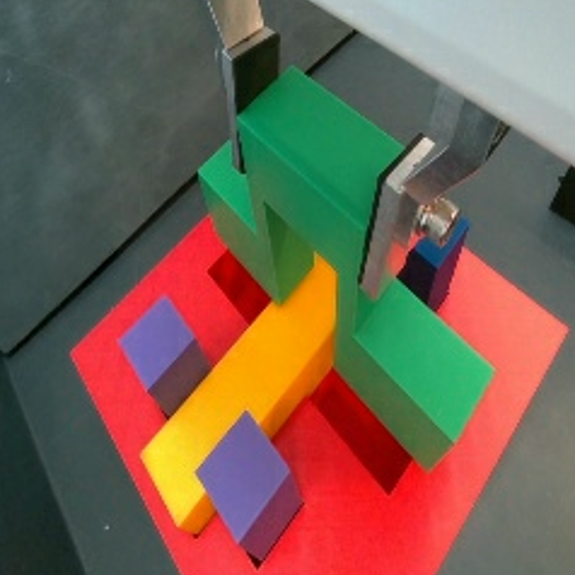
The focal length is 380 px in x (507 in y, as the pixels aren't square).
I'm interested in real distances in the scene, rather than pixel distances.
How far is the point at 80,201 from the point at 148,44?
130 millimetres

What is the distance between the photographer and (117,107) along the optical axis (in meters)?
0.353

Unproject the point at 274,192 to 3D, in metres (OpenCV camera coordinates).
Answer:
(-0.006, -0.030, 0.161)

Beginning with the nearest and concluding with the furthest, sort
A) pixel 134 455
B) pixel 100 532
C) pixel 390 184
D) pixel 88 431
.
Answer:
pixel 390 184, pixel 134 455, pixel 100 532, pixel 88 431

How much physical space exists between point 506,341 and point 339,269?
0.137m

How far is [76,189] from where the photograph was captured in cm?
34.2

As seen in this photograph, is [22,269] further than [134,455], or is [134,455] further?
[22,269]

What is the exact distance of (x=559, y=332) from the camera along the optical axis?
0.225 metres

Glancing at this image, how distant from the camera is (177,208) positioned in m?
0.381

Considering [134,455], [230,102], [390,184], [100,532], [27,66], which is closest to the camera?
[390,184]

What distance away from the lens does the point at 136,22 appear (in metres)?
0.355

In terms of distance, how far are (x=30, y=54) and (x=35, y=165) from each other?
0.232 ft

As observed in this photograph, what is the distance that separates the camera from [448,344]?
0.170 m

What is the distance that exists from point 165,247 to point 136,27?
159mm

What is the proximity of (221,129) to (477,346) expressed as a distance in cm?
29.4

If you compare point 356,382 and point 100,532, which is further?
point 100,532

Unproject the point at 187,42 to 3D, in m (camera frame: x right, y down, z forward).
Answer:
(-0.101, -0.185, 0.377)

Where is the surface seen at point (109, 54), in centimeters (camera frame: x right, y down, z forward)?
(-16.5, -16.3, 34.7)

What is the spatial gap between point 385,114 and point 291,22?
0.135 meters

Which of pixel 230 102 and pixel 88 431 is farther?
pixel 88 431

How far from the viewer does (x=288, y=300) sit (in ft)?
0.737

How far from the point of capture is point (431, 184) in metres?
0.103

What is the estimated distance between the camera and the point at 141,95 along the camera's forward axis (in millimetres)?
361
